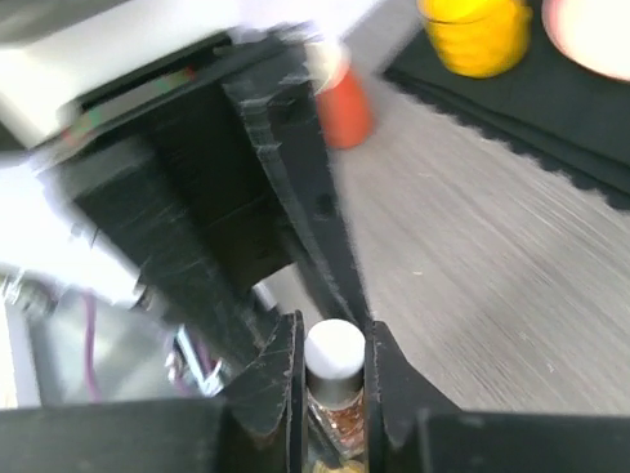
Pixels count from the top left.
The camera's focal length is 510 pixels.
(1) Please estimate the fingertips' distance from the orange cup. Use a full sentence.
Solution: The separation between the fingertips and the orange cup measures 17.1 in.
(2) Find: distance between gripper tips and the bottle near (336, 343). Reply in plain English.
Solution: Straight-line range from the fingertips to the bottle near (336, 343): 1.2 in.
